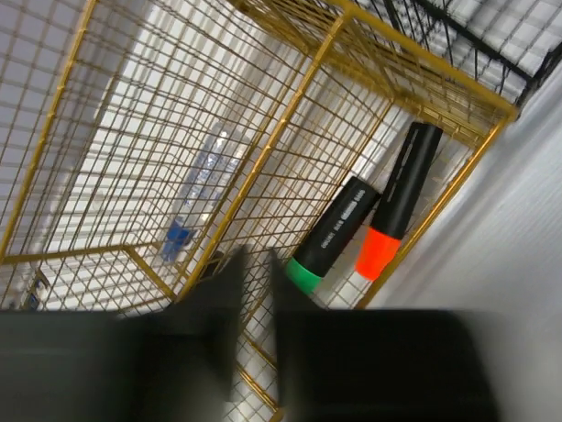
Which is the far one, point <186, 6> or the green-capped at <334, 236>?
That's point <186, 6>.
